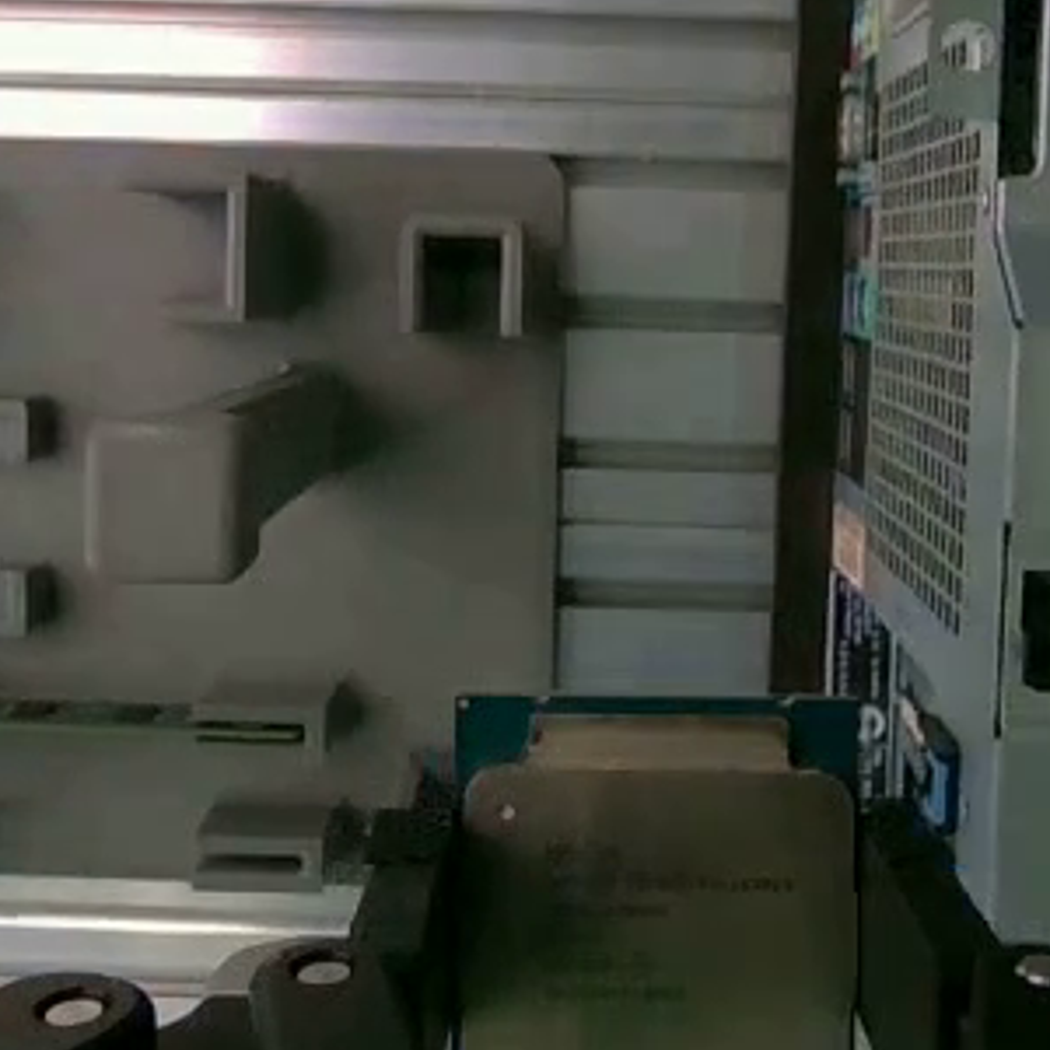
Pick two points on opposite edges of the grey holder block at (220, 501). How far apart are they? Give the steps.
True size ~ 3.0 cm
Opposite edges: (194, 412), (241, 573)
Size in pixels = sqrt((241 - 194)**2 + (573 - 412)**2) = 168 px
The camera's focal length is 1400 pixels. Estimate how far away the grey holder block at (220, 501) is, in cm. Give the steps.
Depth = focal length * true size / size in pixels = 1400 * 3.0 / 168 = 25.0 cm
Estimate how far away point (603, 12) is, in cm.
39.0
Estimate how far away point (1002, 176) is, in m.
0.236
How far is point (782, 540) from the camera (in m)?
0.377
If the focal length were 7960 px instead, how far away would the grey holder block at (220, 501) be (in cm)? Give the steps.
Depth = focal length * true size / size in pixels = 7960 * 3.0 / 168 = 142.1 cm
